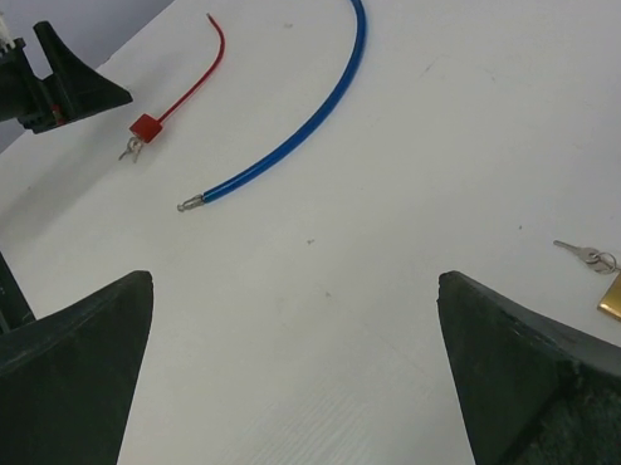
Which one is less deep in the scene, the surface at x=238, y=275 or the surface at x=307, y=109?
The surface at x=238, y=275.
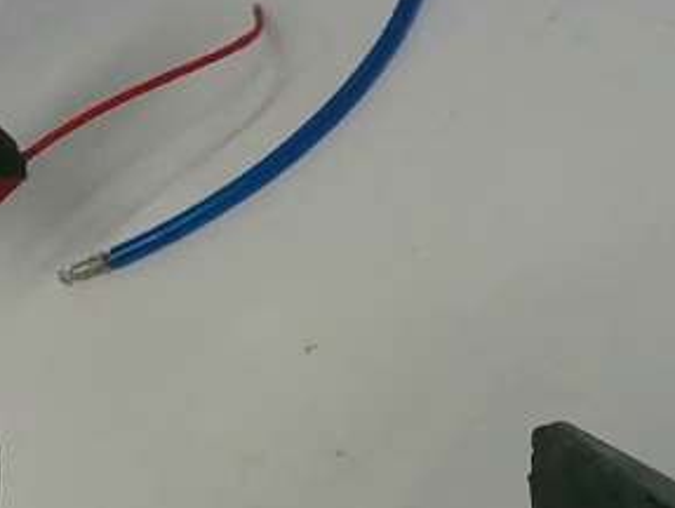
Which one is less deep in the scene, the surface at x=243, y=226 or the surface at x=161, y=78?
The surface at x=243, y=226.
